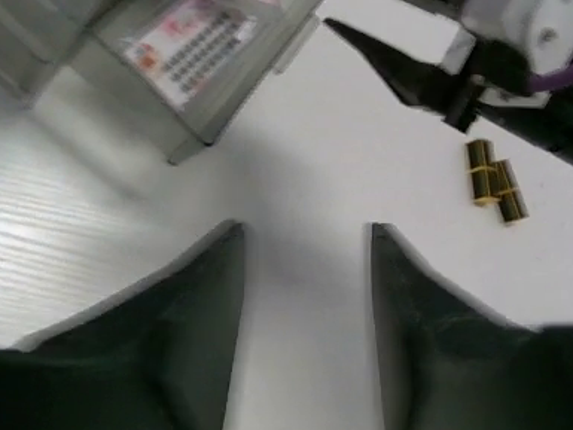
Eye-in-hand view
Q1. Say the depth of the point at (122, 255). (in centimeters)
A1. 41.5 cm

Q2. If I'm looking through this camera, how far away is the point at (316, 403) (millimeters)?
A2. 475 mm

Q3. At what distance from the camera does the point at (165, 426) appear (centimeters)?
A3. 8.3 cm

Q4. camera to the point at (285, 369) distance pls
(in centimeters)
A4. 46.6 cm

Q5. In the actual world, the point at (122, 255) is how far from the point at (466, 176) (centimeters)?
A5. 41.0 cm

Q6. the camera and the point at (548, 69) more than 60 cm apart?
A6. no

